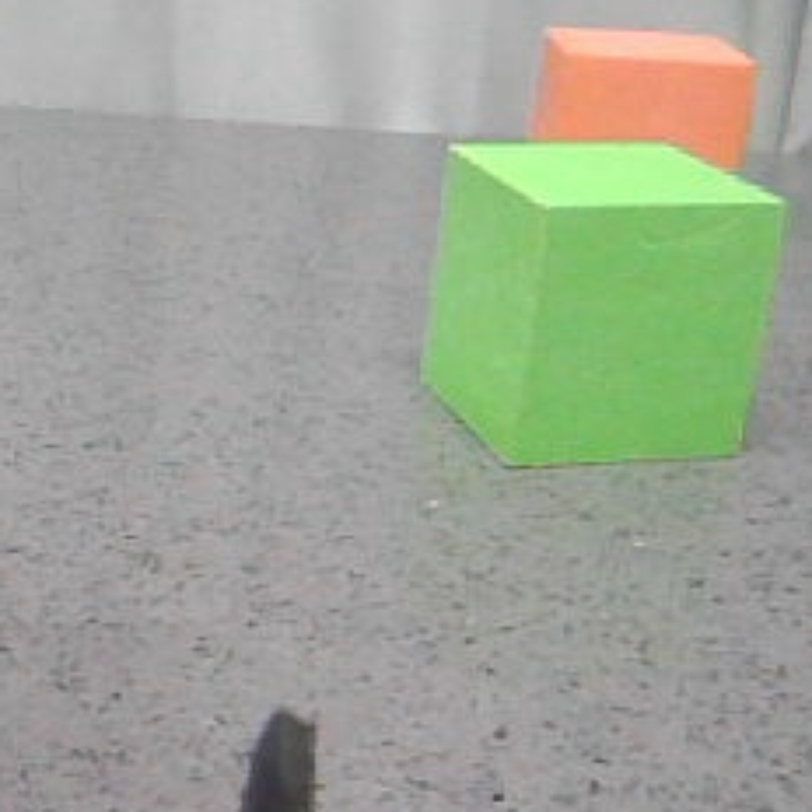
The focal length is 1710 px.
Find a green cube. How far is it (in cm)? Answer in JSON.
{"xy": [603, 264], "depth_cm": 38.4}
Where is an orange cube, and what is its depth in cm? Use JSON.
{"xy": [610, 85], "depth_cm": 56.8}
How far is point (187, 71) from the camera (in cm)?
73.0
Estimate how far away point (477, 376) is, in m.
0.417
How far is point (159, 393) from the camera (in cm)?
43.3
